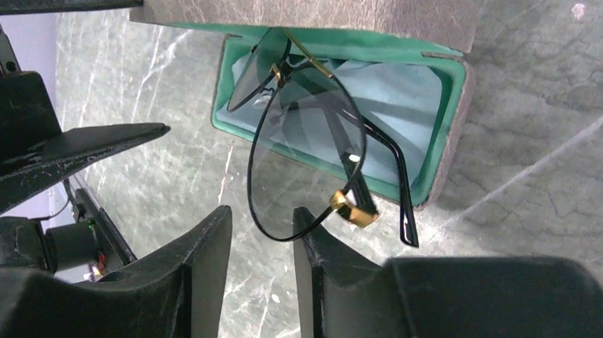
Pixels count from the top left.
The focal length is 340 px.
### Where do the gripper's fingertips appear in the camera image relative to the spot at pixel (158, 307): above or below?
above

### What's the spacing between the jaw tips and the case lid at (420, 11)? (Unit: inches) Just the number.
3.8

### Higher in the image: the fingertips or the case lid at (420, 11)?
the case lid at (420, 11)

